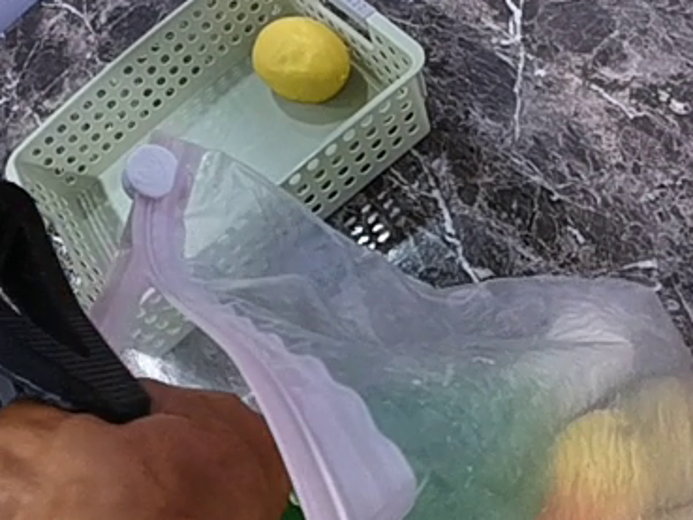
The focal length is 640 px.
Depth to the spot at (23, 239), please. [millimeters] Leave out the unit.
138

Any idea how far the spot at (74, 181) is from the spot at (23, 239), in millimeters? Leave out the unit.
428

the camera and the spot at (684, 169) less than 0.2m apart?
No

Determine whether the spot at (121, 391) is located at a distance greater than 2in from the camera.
Yes

